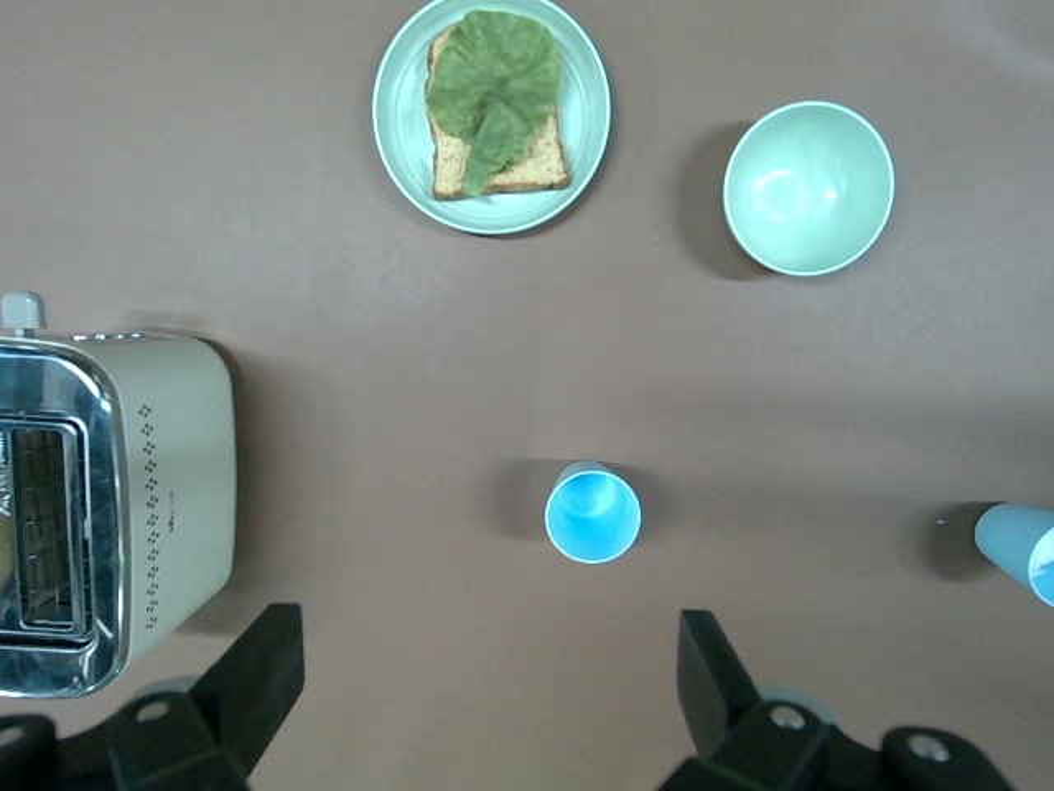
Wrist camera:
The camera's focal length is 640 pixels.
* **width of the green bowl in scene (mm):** 133
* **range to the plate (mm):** 546
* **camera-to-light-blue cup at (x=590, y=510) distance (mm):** 595
